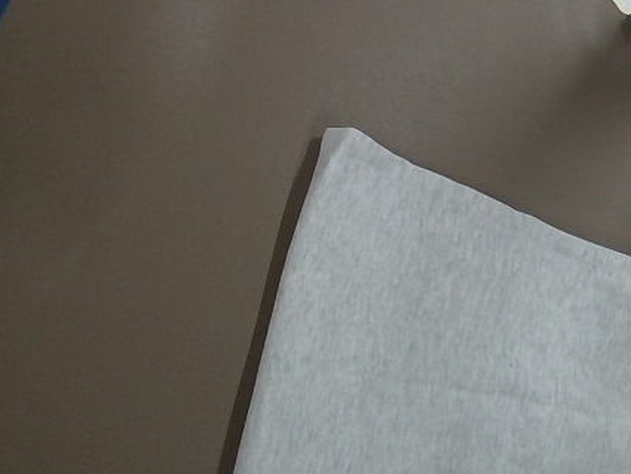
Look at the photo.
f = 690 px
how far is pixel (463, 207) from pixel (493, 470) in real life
14.2 centimeters
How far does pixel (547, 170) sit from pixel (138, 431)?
28.5 centimeters
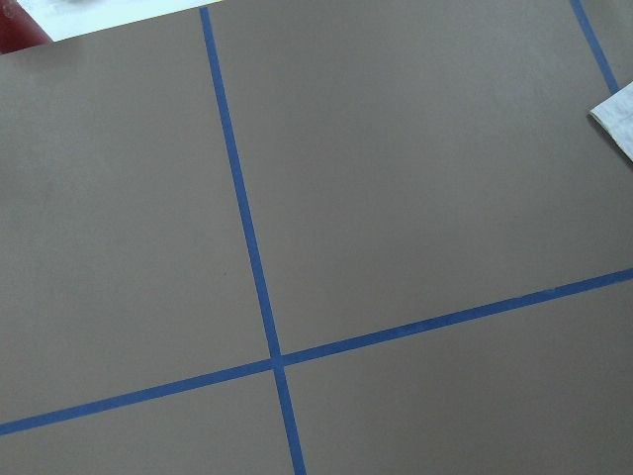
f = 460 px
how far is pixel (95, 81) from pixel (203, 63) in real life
12.1 centimeters
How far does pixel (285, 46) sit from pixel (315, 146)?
12.4 centimeters
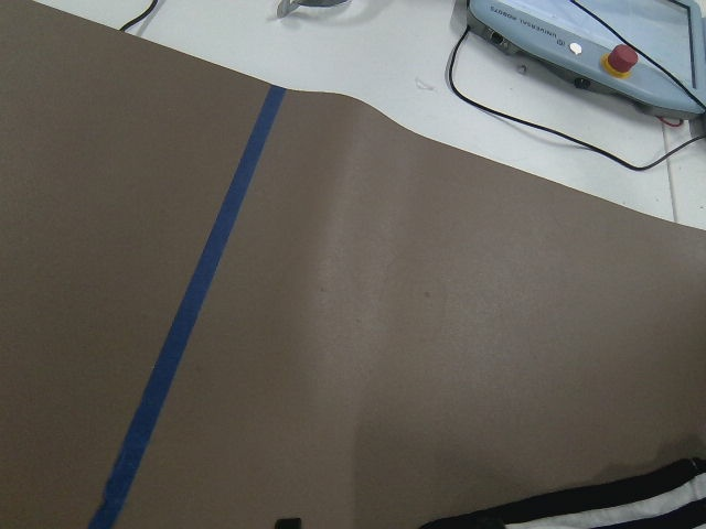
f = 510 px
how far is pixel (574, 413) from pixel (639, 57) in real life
49.0 centimeters
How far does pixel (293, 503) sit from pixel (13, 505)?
11.3 centimeters
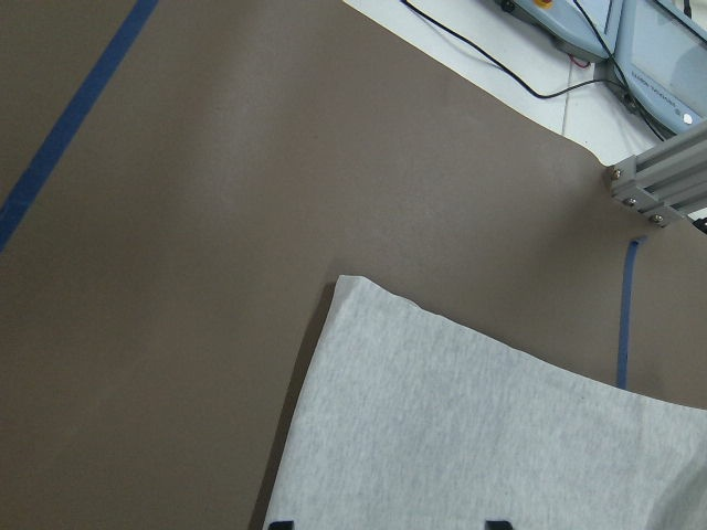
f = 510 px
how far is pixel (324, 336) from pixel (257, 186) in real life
9.5 centimeters
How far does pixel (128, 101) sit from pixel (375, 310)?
17.9 centimeters
